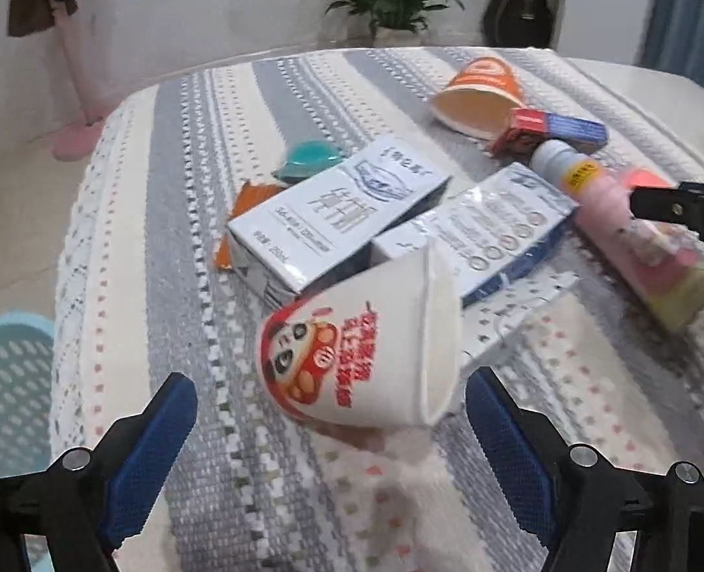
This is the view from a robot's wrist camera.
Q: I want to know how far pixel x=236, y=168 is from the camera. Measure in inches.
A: Roughly 12 in
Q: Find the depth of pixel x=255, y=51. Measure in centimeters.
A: Roughly 143 cm
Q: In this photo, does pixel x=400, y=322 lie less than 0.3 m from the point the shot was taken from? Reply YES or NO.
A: YES
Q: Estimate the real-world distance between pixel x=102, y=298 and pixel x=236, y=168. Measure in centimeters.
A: Roughly 15 cm
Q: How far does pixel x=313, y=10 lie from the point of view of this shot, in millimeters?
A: Roughly 1384 mm
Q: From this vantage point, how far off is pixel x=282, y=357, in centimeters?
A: Roughly 15 cm
